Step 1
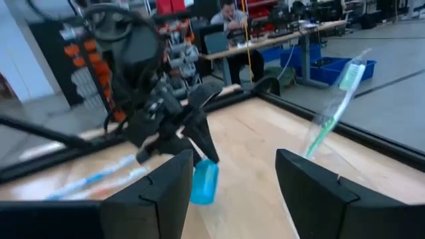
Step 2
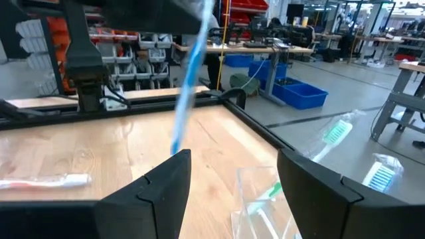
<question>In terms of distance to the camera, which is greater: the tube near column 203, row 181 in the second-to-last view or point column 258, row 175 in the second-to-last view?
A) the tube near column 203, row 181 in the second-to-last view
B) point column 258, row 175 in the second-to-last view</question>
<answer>B</answer>
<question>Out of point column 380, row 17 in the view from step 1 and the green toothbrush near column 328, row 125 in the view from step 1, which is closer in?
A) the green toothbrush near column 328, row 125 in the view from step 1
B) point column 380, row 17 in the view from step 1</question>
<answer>A</answer>
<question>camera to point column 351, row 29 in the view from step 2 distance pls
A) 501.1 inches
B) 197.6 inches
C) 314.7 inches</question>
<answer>B</answer>
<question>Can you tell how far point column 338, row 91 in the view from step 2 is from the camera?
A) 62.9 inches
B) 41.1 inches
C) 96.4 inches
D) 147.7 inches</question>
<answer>D</answer>
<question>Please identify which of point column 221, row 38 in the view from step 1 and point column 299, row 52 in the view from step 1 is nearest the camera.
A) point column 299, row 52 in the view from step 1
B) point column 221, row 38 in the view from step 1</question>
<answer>B</answer>
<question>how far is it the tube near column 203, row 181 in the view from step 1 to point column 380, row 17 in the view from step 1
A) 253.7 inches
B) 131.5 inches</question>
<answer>A</answer>
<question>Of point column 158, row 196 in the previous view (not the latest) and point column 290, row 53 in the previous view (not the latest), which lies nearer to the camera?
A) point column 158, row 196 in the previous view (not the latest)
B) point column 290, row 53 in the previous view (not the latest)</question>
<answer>A</answer>
